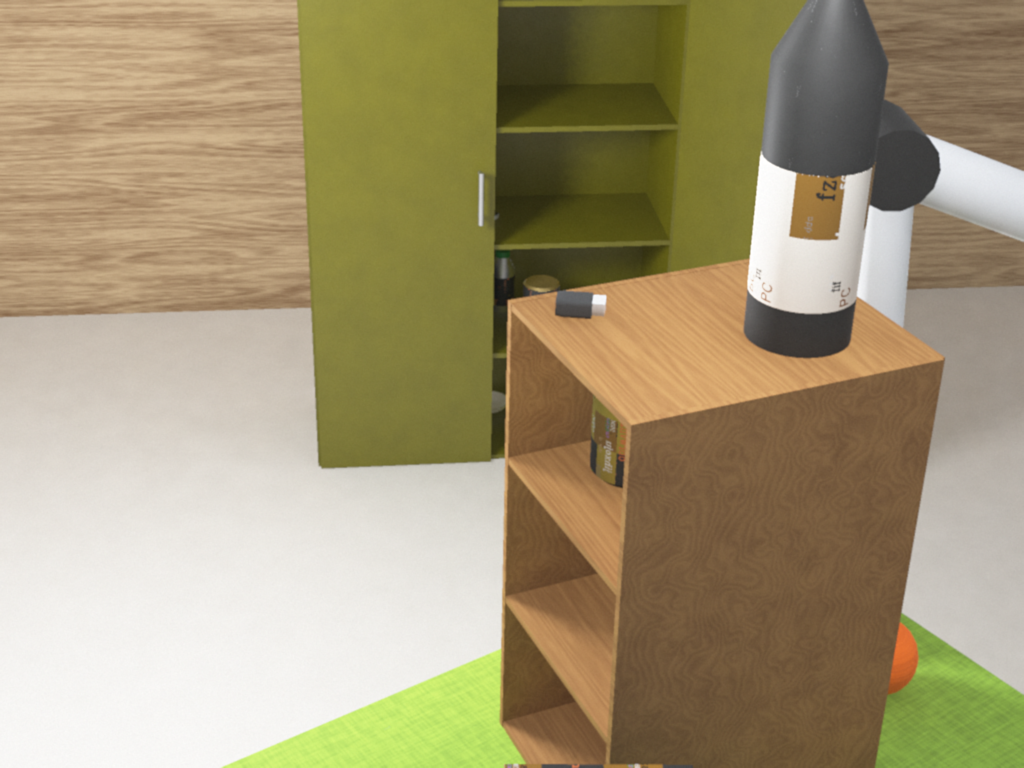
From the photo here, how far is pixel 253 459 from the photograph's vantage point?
329.9cm

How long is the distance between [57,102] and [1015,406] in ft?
7.517

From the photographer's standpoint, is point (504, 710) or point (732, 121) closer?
point (504, 710)

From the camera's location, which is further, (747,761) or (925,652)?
(925,652)

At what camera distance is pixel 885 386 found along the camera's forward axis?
1.253 metres

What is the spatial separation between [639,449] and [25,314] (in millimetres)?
2983

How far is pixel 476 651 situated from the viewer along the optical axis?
2.753m

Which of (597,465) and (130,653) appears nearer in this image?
(597,465)

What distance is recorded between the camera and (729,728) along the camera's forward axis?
1.364 metres

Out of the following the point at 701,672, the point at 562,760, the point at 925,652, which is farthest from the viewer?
the point at 925,652

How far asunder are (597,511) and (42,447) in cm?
225.0

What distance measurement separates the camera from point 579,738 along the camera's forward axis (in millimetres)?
1544

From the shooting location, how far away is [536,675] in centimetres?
155.3

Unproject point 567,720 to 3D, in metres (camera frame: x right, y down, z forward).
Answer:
(0.055, 0.335, 1.566)

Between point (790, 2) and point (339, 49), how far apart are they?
80.5cm

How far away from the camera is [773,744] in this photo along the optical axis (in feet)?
4.587

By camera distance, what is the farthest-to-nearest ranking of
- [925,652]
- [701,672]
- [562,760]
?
[925,652]
[562,760]
[701,672]

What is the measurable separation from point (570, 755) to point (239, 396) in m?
2.145

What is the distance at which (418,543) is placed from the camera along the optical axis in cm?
304.0

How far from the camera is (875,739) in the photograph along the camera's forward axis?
1455 mm

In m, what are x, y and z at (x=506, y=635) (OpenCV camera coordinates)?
(-0.005, 0.241, 1.512)

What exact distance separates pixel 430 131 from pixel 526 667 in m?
1.596

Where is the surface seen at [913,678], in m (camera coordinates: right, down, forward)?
(0.419, 0.307, 1.645)
